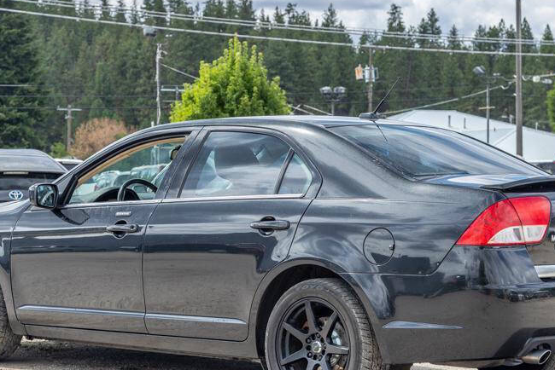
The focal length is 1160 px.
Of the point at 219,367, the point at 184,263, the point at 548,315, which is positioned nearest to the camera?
the point at 548,315

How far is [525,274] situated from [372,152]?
1170 millimetres

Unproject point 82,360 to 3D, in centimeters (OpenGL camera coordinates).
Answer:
(-141, -127, -834)

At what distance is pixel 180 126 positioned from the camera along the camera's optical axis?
23.9 feet

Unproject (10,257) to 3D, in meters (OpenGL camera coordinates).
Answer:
(-1.80, -0.49, -7.81)

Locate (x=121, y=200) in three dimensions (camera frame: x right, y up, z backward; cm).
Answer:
(-99, -10, -739)

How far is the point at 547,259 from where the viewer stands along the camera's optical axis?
5783 mm

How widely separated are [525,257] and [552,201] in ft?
1.19

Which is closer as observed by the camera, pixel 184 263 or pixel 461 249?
pixel 461 249

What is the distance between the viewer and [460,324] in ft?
18.8

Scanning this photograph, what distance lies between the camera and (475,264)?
5679mm

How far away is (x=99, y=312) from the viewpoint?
7254mm

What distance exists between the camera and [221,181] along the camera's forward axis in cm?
685

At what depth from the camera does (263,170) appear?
6.71 m

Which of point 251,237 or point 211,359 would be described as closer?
point 251,237

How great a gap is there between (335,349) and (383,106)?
2678 mm

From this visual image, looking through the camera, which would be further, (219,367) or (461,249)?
(219,367)

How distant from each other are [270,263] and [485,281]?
1.26 m

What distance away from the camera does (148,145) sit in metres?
7.39

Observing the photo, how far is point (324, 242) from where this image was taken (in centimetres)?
613

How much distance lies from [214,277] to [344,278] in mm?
916

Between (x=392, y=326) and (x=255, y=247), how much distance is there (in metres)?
0.97

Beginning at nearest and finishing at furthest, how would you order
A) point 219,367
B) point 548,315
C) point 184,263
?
point 548,315, point 184,263, point 219,367
